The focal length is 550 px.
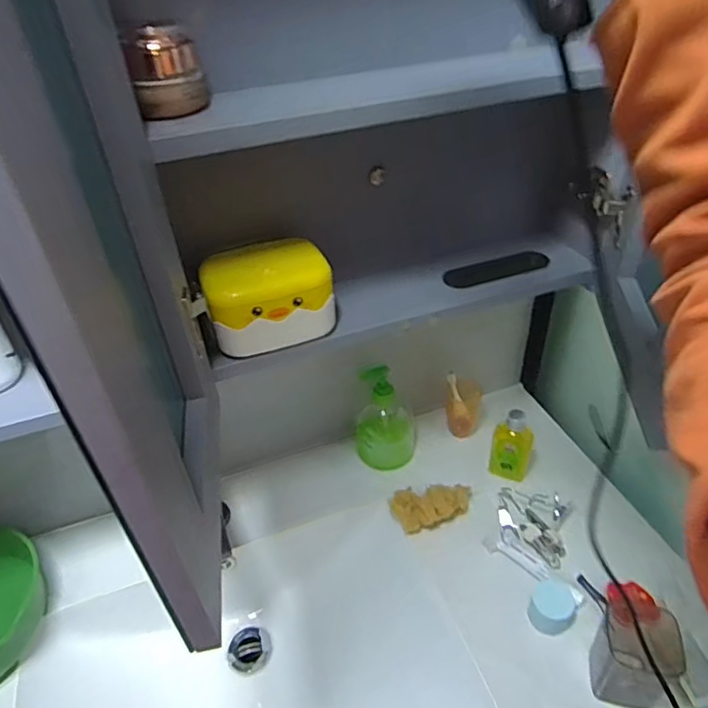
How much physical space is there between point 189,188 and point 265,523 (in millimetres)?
452

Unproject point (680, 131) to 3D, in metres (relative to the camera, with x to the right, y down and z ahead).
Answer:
(0.130, -0.089, 0.221)

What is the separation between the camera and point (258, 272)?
1.754ft

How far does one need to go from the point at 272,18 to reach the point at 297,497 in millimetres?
593

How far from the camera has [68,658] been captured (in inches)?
26.31

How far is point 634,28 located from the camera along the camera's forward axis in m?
0.216

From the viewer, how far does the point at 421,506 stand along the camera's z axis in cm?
72.6

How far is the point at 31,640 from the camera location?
2.140ft

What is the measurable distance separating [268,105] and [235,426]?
493 mm

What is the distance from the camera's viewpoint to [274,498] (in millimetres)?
799

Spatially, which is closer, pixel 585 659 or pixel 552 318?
pixel 585 659

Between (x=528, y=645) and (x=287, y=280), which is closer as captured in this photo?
(x=287, y=280)

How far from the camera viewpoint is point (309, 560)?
0.771 metres

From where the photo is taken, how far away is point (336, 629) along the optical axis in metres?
0.746

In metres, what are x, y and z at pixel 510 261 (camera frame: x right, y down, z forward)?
(0.195, -0.116, 0.691)

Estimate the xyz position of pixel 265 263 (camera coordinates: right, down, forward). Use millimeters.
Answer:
(-86, -88, 540)

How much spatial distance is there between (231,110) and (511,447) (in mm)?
561

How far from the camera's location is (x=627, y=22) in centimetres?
21.7

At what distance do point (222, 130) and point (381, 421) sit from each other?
0.482 m

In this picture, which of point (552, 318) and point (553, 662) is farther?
point (552, 318)

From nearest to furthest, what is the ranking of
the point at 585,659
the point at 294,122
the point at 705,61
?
the point at 705,61, the point at 294,122, the point at 585,659

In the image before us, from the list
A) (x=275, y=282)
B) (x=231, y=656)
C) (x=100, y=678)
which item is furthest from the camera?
(x=231, y=656)

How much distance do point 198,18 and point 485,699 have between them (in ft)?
2.355
